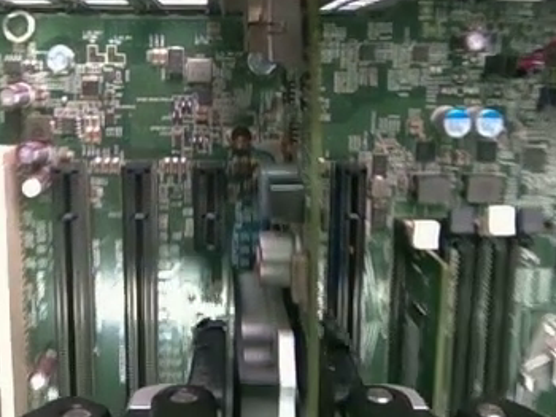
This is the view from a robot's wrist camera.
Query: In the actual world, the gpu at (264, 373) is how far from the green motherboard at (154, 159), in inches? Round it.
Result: 3 inches
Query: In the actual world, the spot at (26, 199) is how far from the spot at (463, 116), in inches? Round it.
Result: 5 inches
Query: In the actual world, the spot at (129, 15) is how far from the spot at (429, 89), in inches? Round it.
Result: 4 inches
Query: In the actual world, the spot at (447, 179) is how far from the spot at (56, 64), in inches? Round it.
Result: 5 inches
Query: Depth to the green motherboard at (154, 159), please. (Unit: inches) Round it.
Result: 7 inches
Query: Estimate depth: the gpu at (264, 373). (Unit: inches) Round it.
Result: 5 inches
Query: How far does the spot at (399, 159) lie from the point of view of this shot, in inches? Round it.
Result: 7 inches
